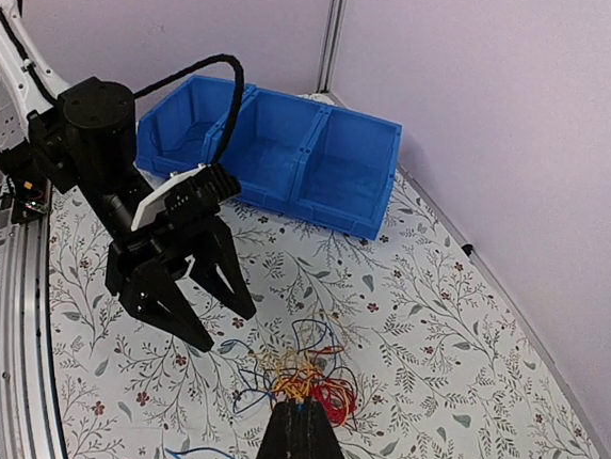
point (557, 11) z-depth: 366 millimeters
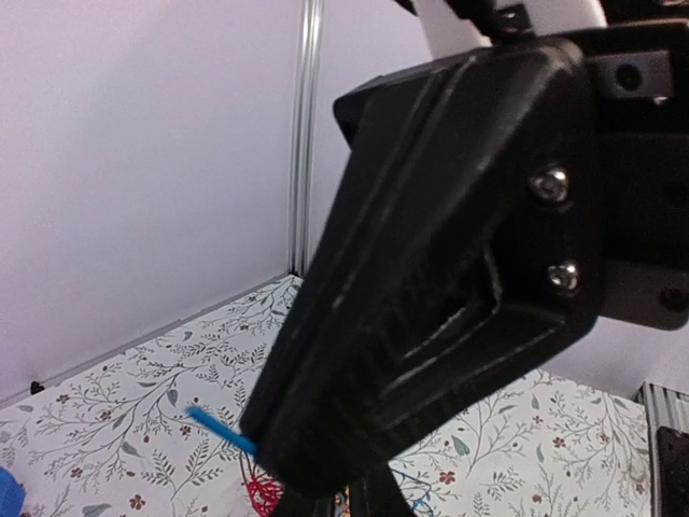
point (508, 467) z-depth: 333 millimeters
